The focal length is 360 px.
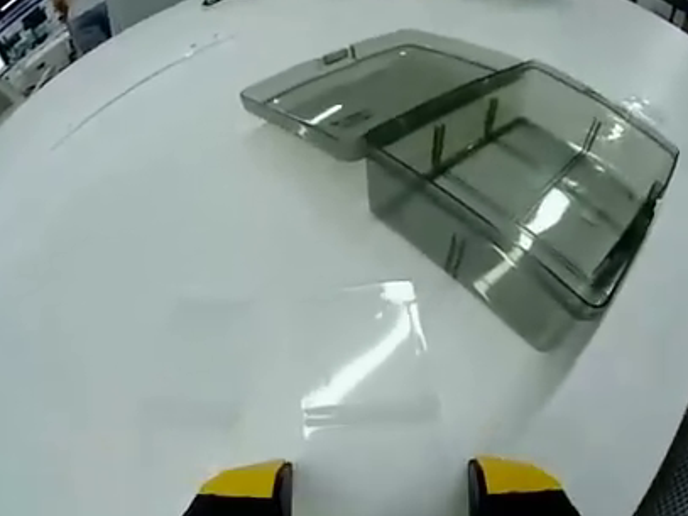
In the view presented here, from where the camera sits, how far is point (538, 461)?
104 millimetres

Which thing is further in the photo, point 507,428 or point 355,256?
point 355,256

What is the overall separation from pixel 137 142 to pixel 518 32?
1.435 ft

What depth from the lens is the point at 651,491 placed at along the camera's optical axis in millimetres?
84

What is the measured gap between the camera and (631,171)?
0.171m

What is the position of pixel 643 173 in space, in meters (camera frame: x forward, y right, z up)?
(0.161, 0.183, 0.062)

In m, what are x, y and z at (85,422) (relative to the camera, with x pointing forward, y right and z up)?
(0.129, -0.132, -0.074)

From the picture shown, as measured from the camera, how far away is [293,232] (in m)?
0.178

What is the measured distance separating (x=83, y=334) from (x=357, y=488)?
0.542 ft

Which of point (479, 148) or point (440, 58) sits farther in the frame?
point (440, 58)

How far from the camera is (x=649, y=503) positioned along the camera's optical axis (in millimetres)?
81

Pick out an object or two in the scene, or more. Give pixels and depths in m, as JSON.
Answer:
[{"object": "box", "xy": [521, 188], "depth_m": 0.182}]

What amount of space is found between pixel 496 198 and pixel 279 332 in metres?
0.130

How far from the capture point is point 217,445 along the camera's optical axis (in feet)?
0.398

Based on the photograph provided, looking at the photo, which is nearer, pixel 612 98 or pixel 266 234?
pixel 266 234

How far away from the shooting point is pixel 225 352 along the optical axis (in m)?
0.144

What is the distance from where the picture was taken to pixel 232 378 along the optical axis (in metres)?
0.137

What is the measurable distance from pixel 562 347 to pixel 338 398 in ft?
0.320
